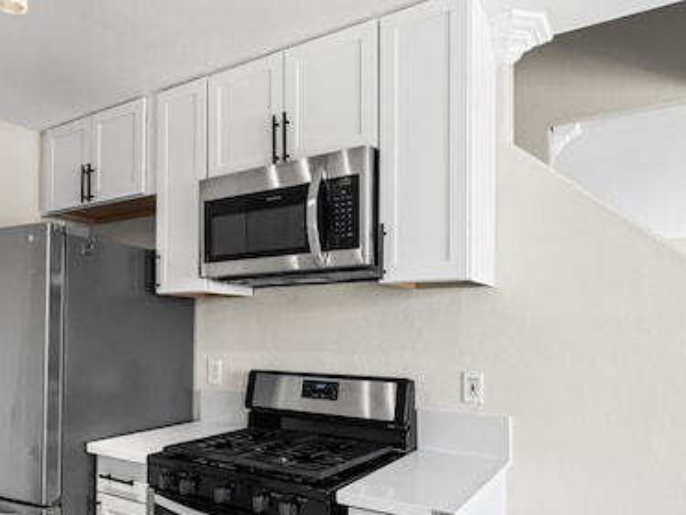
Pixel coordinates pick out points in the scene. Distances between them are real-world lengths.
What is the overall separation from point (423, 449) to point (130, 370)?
128cm

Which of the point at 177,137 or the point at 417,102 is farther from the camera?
the point at 177,137

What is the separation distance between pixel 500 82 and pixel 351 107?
0.59 meters

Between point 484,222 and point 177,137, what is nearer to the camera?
point 484,222

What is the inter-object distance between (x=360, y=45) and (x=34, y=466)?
1.98 meters

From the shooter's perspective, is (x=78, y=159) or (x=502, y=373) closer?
(x=502, y=373)

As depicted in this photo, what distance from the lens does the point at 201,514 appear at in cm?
185

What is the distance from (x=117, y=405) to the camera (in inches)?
93.1

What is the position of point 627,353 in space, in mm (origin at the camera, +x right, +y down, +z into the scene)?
(918, 327, 2086)

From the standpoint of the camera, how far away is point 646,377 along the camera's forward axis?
6.75 ft

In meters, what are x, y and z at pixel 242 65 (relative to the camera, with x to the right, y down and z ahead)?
(-0.42, -0.78, 2.47)

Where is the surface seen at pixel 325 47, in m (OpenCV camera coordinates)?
(-0.08, -0.77, 2.29)

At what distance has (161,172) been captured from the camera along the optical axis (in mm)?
2611

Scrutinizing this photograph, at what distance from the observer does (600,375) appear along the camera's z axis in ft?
6.91

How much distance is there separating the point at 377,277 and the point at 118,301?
112 centimetres

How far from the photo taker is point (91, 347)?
7.43 feet

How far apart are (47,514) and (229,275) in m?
1.17

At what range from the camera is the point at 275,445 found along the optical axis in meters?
2.19

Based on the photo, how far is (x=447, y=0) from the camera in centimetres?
210

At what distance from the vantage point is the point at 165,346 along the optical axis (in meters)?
2.67

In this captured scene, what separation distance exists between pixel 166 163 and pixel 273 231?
28.6 inches
